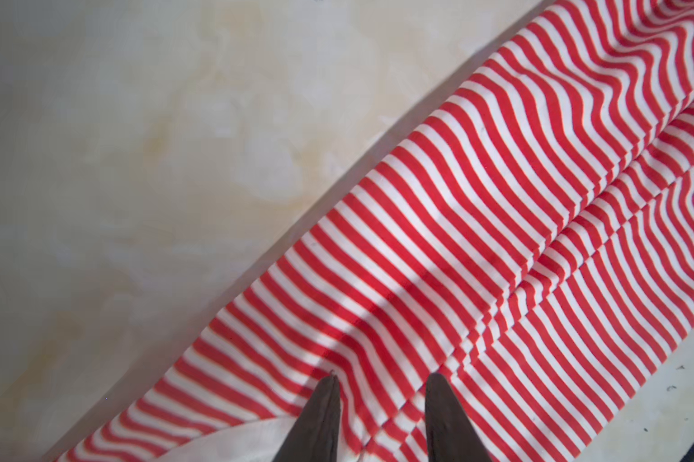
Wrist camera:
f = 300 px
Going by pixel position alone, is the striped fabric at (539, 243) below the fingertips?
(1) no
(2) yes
(1)
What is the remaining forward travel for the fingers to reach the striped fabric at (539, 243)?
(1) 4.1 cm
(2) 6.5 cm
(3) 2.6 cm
(2)
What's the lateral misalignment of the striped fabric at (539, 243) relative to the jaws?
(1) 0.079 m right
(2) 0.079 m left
(1)
